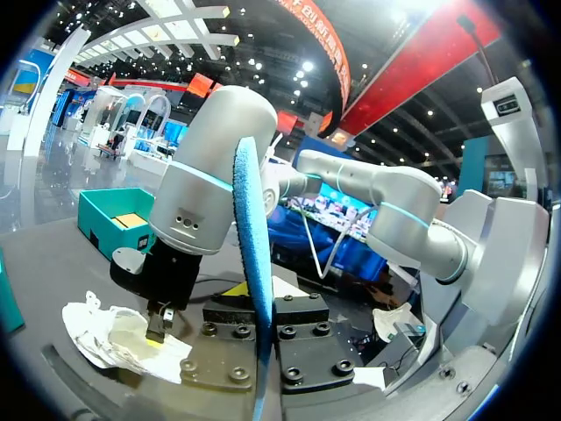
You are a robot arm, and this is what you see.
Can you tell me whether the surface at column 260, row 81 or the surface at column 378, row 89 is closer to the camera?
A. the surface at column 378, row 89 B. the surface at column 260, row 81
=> A. the surface at column 378, row 89
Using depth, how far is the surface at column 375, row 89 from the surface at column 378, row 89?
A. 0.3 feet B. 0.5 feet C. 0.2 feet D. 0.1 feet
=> A. 0.3 feet
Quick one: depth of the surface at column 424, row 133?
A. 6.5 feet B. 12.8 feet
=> B. 12.8 feet
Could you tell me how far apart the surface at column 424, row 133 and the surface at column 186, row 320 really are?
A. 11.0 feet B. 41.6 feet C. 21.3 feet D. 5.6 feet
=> C. 21.3 feet
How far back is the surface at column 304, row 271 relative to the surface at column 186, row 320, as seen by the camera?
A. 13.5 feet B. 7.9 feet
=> B. 7.9 feet
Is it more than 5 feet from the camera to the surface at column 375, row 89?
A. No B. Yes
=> B. Yes
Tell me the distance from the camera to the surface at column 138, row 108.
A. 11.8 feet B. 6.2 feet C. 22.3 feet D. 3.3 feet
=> A. 11.8 feet
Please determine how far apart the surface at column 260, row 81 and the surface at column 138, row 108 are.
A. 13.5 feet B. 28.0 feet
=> A. 13.5 feet
